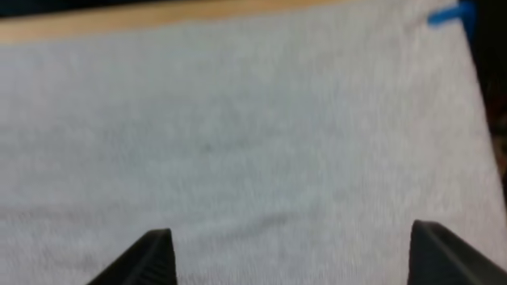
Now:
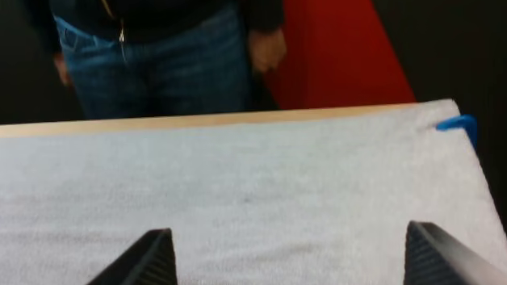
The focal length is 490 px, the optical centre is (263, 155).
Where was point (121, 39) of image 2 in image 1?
out of view
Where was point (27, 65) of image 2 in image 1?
out of view
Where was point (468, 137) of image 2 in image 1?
[465, 36]
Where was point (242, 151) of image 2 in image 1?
[194, 69]
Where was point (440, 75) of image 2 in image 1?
out of view
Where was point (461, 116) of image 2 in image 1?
[458, 3]
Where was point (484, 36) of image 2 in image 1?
out of view
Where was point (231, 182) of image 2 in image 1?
[186, 120]
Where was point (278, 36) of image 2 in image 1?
out of view
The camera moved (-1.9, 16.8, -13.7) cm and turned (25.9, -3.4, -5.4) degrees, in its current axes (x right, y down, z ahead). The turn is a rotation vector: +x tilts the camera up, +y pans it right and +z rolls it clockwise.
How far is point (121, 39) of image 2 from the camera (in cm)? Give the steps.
In image 1: out of view, so can't triangulate
Depth by eye ~ 83.2 cm
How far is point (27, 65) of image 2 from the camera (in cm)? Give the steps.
In image 1: out of view, so can't triangulate
Depth by eye ~ 115.9 cm
